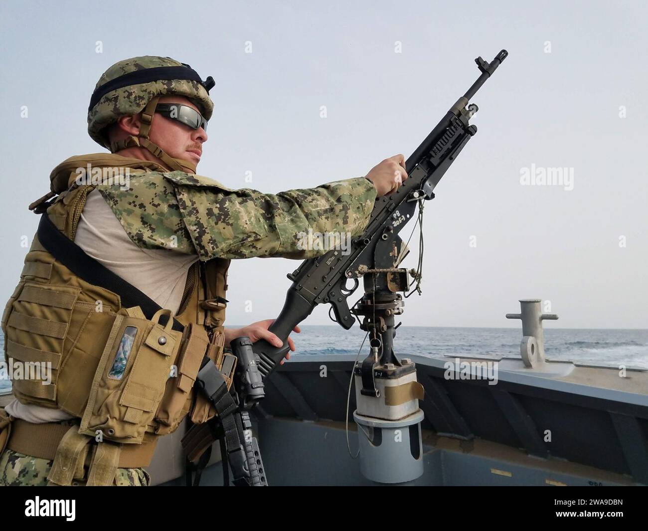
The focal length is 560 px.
The camouflage helmet at x=142, y=94 has a width of 0.3 metres.
Of the black sunglasses at x=182, y=114 and the camouflage sleeve at x=240, y=216, the one with the larger depth is the black sunglasses.
From where the picture was taken, the camouflage helmet at x=142, y=94 is about 1.2 metres away.
Straight-line distance, the camouflage helmet at x=142, y=94 to the camouflage sleeve at x=240, y=216: 0.4 metres.
